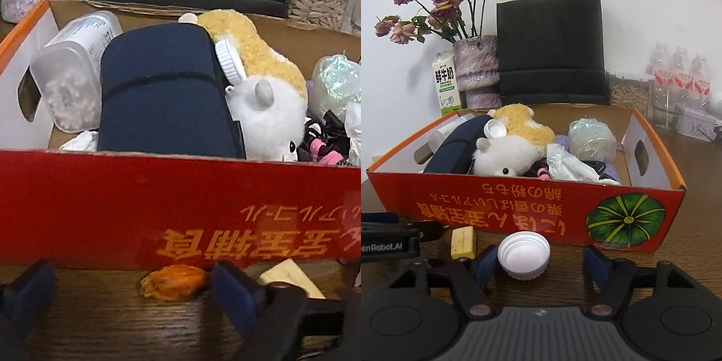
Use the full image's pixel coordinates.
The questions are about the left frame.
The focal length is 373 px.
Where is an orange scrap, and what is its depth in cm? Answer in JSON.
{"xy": [174, 281], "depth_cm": 15.6}
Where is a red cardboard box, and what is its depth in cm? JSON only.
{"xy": [89, 206], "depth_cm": 13.9}
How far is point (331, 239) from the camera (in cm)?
15.9
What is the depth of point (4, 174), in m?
0.13
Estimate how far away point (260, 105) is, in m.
0.19
